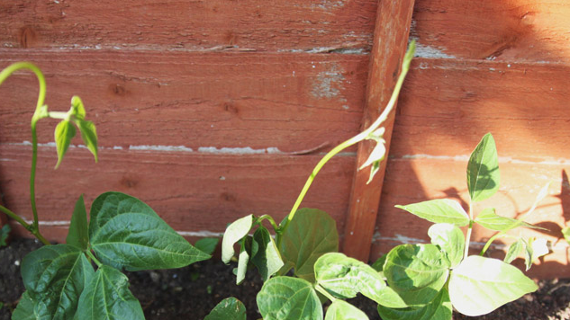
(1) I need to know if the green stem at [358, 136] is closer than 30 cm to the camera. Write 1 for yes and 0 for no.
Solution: 0
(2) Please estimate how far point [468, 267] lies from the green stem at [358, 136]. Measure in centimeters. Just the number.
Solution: 23.4
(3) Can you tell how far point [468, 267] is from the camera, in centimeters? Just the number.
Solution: 82.1
